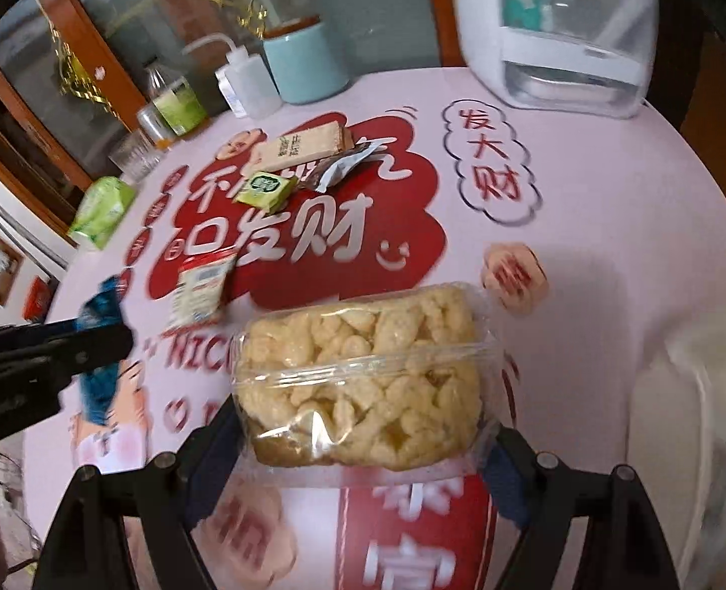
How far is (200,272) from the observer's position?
0.848 feet

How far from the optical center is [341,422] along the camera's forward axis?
83 millimetres

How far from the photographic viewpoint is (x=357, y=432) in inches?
3.21

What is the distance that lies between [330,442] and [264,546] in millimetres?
153

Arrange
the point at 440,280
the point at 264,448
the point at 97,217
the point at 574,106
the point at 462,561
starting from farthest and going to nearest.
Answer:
the point at 97,217 → the point at 574,106 → the point at 440,280 → the point at 462,561 → the point at 264,448

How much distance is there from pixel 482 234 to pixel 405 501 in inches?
7.70

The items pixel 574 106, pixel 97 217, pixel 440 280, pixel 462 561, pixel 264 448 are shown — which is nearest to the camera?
pixel 264 448

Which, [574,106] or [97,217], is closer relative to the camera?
[574,106]

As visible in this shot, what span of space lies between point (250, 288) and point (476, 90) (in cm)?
38.8

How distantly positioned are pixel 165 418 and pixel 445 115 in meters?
0.432

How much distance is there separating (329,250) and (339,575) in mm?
242

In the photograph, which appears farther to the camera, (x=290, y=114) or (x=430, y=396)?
(x=290, y=114)

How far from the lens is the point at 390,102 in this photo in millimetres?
353

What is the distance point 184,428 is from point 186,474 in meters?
0.184

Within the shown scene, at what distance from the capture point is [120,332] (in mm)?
117

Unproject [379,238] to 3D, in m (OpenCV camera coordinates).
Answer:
(0.013, -0.045, 0.244)

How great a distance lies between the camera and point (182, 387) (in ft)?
0.721

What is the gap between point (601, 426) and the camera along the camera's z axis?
0.458 ft

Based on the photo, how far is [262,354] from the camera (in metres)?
0.092

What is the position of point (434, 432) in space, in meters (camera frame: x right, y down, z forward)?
(0.021, 0.039, 0.080)

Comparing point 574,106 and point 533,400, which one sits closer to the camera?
point 533,400

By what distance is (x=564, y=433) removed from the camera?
5.74 inches

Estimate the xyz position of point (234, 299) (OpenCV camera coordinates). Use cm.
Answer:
(-11.1, 0.3, 24.9)
